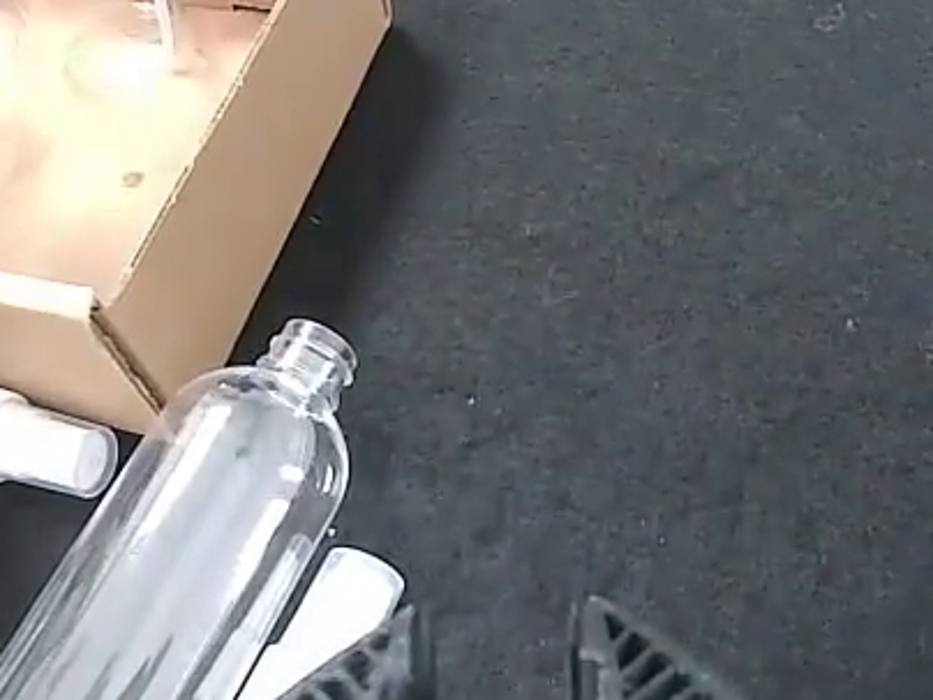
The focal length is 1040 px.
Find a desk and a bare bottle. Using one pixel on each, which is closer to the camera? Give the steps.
Desk: pixel (897, 301), depth: about 23.3 cm
Bare bottle: pixel (160, 590), depth: about 18.8 cm
Comparison: 18.8 < 23.3
Answer: bare bottle
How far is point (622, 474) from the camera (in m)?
0.22
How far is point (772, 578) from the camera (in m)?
0.21
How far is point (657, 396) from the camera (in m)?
0.23
